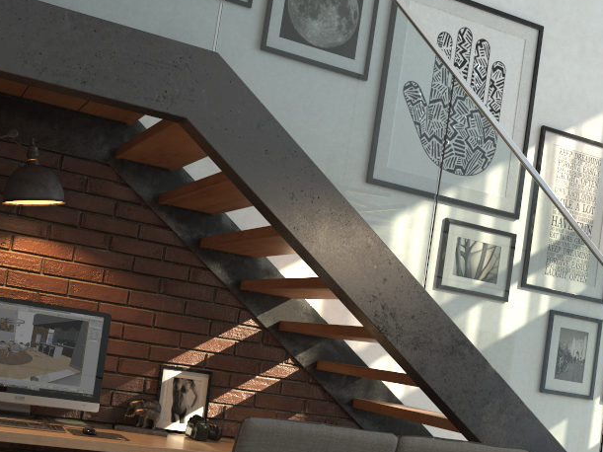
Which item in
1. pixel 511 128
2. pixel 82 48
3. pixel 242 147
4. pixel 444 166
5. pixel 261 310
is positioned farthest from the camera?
pixel 511 128

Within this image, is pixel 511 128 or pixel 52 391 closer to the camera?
pixel 52 391

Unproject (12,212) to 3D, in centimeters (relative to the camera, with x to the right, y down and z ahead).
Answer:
(-135, -6, 403)

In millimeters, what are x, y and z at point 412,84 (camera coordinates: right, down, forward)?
(449, -576, 3658)

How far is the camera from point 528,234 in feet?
12.7

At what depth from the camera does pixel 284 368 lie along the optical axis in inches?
181

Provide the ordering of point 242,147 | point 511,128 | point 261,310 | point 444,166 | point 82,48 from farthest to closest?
1. point 511,128
2. point 261,310
3. point 444,166
4. point 242,147
5. point 82,48

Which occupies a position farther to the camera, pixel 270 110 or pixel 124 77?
pixel 270 110

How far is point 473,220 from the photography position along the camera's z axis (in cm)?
375

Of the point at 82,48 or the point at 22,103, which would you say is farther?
the point at 22,103

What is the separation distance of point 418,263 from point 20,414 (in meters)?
1.94

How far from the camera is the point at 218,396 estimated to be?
4.42m

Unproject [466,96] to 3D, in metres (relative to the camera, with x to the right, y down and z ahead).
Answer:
(0.69, -0.54, 3.77)

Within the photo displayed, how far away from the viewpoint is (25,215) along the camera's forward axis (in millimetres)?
4063

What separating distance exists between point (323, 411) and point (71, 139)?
6.32 ft

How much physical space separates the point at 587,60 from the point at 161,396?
3383 mm

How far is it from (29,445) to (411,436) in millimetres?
1830

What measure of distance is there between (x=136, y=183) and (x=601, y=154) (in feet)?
9.83

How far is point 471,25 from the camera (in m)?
5.24

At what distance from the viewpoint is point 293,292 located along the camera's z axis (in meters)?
4.15

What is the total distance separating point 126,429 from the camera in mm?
4003

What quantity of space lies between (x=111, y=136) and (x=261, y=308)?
1.16 meters

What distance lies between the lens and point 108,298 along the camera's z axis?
4201 mm
